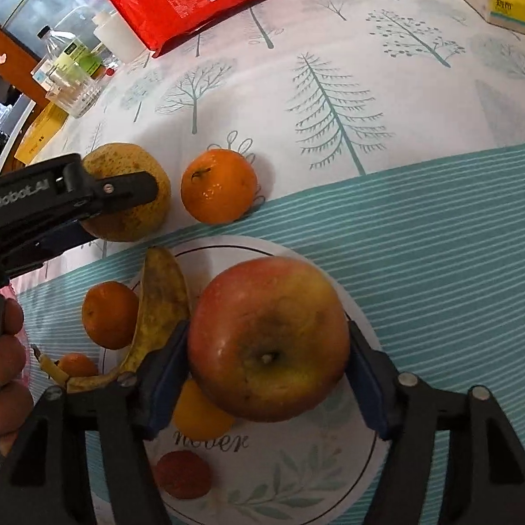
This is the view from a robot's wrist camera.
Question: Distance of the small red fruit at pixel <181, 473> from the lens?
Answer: 10.4 centimeters.

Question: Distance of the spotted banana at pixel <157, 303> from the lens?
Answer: 13.2 centimeters.

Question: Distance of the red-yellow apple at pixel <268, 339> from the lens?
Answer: 8.3 centimeters.

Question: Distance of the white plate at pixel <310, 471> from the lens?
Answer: 10.6 centimeters.

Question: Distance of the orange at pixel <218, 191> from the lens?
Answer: 13.7 centimeters.

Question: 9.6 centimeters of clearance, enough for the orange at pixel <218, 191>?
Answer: Yes.

